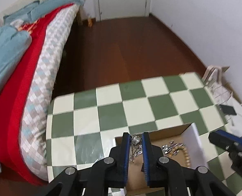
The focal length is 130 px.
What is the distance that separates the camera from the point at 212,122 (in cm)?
31.1

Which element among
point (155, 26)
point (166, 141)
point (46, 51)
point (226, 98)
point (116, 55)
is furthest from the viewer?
point (155, 26)

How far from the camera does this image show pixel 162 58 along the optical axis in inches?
46.66

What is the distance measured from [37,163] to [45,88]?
28.9 cm

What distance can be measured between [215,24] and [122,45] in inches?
38.80

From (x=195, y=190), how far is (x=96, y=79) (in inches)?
41.55

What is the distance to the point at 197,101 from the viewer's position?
35.9 centimetres

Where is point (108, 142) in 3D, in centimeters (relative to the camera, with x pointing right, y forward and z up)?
(-3.3, 30.6, -11.4)

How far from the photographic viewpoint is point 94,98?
386mm

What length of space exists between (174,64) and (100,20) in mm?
1532

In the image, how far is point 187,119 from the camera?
0.327 metres

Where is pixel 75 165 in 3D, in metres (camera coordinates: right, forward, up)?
(-0.122, 0.272, -0.170)

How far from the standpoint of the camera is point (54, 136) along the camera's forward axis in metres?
0.318

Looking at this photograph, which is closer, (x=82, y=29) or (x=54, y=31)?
(x=54, y=31)

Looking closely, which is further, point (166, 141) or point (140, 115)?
point (140, 115)

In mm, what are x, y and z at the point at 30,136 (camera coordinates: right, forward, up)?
(-288, 307, -116)

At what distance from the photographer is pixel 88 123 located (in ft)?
1.118

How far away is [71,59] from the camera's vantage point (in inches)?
49.17

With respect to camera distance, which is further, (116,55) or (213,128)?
(116,55)

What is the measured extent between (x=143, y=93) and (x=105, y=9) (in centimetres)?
199.9

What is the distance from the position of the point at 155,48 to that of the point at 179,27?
0.439 meters

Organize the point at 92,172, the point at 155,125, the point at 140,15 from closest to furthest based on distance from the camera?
the point at 92,172
the point at 155,125
the point at 140,15

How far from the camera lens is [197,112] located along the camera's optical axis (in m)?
0.336
